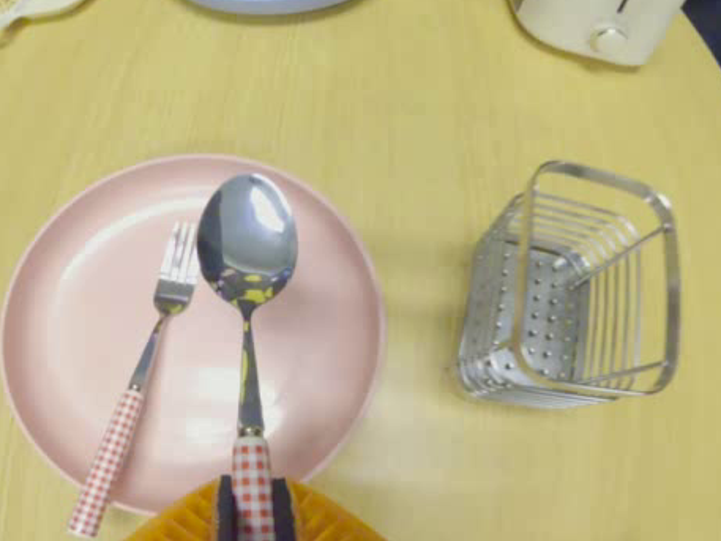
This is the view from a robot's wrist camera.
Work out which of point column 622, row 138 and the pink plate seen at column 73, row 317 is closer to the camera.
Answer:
The pink plate seen at column 73, row 317.
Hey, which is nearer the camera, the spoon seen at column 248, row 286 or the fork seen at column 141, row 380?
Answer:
The spoon.
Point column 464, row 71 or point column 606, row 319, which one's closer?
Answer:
Point column 606, row 319.
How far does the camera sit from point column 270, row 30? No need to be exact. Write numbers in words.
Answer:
Thirty-four centimetres.
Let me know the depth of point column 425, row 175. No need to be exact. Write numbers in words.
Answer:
Thirty centimetres.
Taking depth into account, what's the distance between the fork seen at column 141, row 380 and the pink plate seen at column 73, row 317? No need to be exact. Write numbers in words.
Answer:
Six centimetres.
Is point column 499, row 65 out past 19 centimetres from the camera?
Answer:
Yep.
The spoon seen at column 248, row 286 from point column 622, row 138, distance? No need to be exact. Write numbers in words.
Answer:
Thirty-one centimetres.
